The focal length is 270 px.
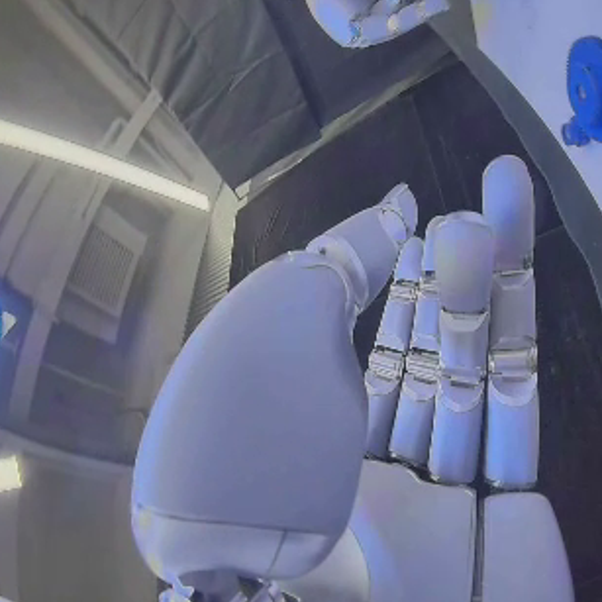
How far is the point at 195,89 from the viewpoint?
3.434 ft

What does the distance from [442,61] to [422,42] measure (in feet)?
0.368

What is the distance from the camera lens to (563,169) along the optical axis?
0.520 ft

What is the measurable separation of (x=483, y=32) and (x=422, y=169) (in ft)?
2.014

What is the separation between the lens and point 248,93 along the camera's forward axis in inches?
40.22

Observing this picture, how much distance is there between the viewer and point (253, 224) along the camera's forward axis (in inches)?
54.85

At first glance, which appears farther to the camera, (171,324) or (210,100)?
(171,324)

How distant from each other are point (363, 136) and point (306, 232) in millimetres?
408

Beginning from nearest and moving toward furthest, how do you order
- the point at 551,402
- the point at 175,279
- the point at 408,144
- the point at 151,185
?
the point at 551,402 < the point at 408,144 < the point at 151,185 < the point at 175,279

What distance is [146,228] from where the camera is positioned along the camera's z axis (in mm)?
2212

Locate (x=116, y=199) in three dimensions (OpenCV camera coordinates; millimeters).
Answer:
(-1640, -708, 2020)

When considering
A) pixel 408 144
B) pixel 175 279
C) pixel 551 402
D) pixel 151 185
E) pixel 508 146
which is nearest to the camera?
pixel 551 402

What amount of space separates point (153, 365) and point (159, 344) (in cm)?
13.3

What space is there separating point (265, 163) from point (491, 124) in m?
1.030

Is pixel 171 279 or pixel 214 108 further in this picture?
pixel 171 279

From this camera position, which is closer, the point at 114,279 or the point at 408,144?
the point at 408,144

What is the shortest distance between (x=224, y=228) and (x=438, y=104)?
52.05 inches

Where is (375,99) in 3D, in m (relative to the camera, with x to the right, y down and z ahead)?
(0.309, -0.715, 1.021)

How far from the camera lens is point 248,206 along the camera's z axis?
1.511 meters

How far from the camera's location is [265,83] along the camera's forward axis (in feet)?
3.235

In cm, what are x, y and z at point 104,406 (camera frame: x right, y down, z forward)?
(-142.6, 59.3, 160.6)

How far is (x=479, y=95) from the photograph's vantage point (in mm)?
707

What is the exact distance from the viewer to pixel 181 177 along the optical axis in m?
2.482
